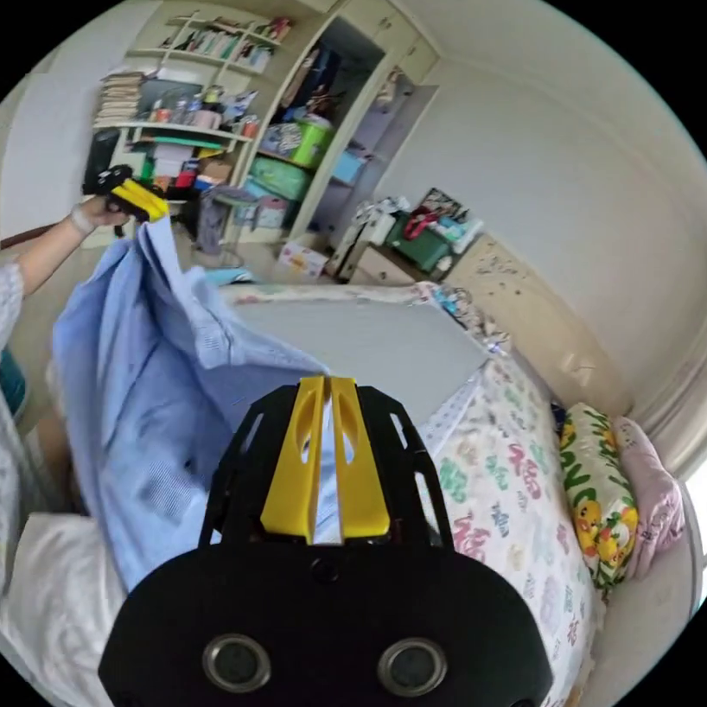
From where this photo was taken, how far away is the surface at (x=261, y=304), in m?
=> 0.782 m
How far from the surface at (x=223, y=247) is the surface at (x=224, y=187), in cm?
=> 76.8 cm
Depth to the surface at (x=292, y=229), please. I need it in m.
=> 2.897 m
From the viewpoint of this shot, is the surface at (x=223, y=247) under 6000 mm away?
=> Yes
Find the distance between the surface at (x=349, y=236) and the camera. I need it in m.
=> 2.783 m
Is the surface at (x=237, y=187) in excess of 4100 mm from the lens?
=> No
